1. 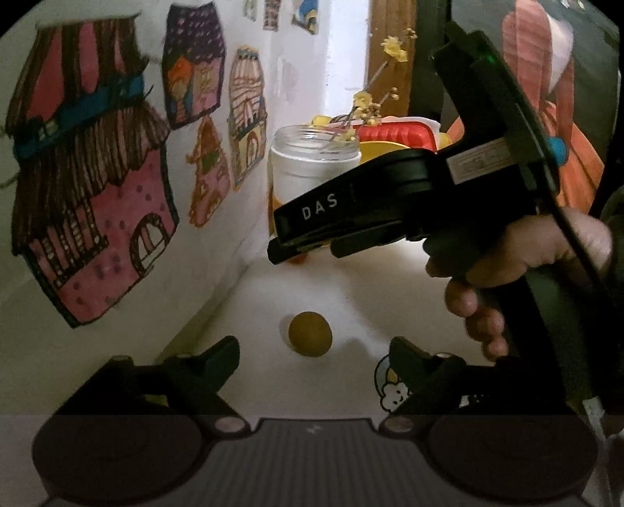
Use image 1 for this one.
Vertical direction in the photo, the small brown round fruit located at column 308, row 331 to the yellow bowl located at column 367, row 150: up.
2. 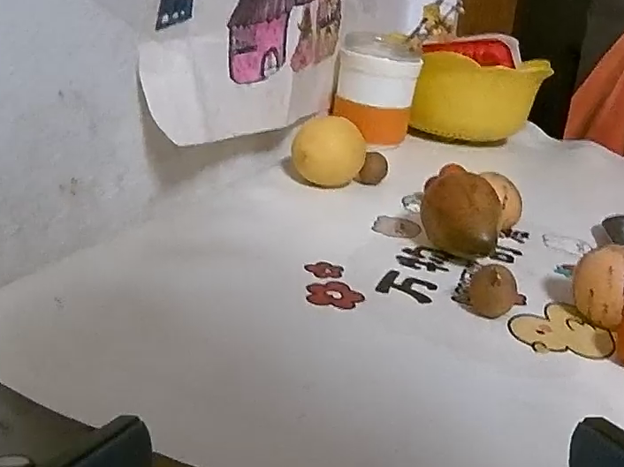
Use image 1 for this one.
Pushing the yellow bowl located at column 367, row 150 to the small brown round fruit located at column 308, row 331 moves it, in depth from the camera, closer
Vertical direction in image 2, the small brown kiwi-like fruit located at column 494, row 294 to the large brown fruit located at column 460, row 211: up.
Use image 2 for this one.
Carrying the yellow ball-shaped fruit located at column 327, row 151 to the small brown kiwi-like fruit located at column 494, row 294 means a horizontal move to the right in the frame.
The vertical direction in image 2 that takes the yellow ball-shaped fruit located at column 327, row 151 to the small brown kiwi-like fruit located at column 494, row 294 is down.
